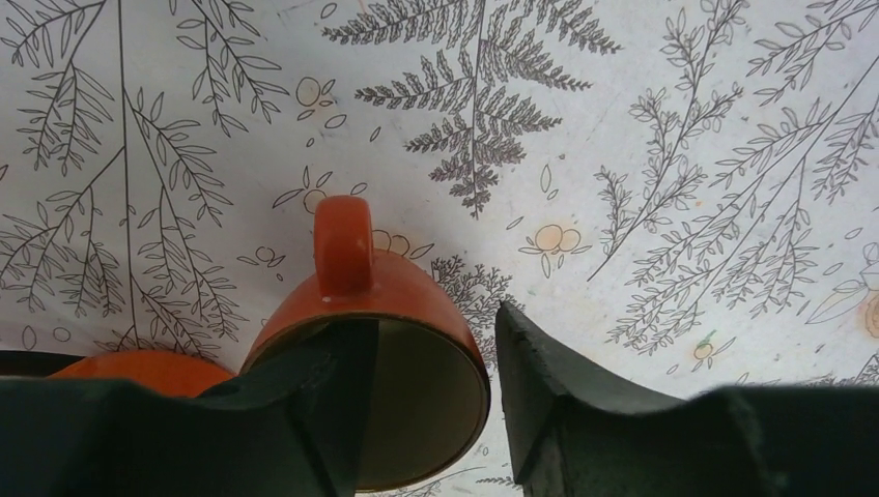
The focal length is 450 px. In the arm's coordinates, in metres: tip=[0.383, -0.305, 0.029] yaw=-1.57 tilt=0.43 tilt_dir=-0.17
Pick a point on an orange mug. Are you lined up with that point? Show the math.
Orange mug: at (431, 393)
Spot straight below the gripper: (435, 309)
Error right in the image ≈ -0.003 m
Error up in the image ≈ -0.010 m
Image right, in the arm's axes = (cos(yaw), sin(yaw)) = (cos(-1.57), sin(-1.57)) = (0.001, -1.000)
Image up, in the arm's axes = (-sin(yaw), cos(yaw)) = (1.000, 0.001)
Move = error right × image right + error up × image up = -0.003 × (0.001, -1.000) + (-0.010) × (1.000, 0.001) = (-0.010, 0.003) m
Goal = tip + move = (0.383, -0.305) + (-0.010, 0.003) = (0.373, -0.302) m
Distance to move = √((-0.010)² + 0.003²) = 0.010 m
Lined up (within 0.02 m)? 0.010 < 0.02, so yes
